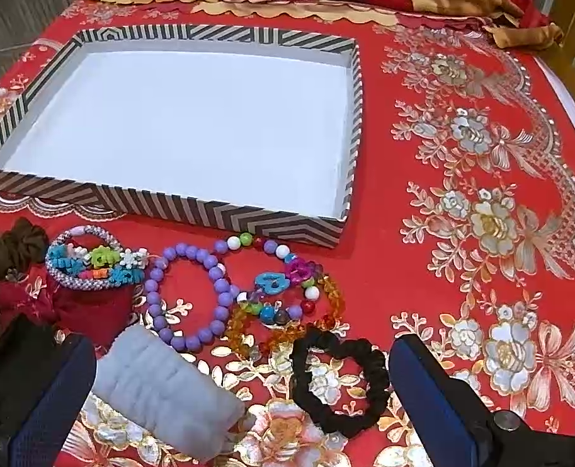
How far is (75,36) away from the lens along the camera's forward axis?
1.215 feet

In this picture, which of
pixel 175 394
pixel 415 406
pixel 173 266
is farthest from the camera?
pixel 173 266

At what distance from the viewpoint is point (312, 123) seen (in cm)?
33.4

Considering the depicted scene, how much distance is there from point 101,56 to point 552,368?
0.551 metres

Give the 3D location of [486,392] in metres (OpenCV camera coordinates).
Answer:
(0.136, 0.105, 0.221)

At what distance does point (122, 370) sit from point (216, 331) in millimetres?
67

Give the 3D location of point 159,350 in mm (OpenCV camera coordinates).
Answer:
(-66, 61, 188)

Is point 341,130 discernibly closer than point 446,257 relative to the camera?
No

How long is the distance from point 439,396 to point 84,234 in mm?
254

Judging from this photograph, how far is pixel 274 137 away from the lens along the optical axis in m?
0.323

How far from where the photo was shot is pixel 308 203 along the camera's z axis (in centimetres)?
28.9

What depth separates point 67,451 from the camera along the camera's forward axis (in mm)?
187

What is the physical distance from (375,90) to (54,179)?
310 millimetres

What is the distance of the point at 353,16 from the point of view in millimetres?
456

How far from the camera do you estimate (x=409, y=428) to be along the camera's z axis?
0.210 m

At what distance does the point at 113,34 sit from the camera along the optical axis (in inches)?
14.83

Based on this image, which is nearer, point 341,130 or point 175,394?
point 175,394

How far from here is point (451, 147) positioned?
0.334 metres

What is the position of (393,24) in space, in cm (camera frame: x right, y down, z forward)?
(14.9, -27.4, 45.2)

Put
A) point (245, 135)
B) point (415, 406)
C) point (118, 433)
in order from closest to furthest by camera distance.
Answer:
point (415, 406) < point (118, 433) < point (245, 135)

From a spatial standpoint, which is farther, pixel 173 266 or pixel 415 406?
pixel 173 266

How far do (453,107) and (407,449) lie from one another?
0.322 meters

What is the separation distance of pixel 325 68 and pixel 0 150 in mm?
339
